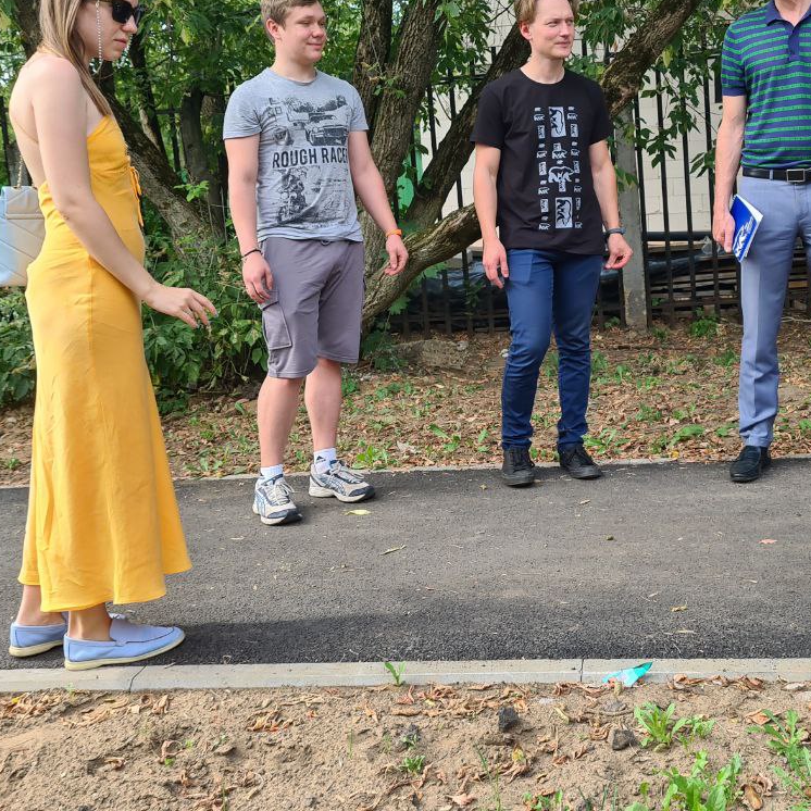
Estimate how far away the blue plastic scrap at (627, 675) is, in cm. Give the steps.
Opposite edges: (603, 680), (652, 665)
True size ≈ 14.3 cm
Apparent size = √((652 − 603)² + (680 − 665)²) = 51 px
Focal length ≈ 1020 px
Depth = focal length × true size ÷ apparent size = 1020 × 14.3 ÷ 51 = 286.0 cm
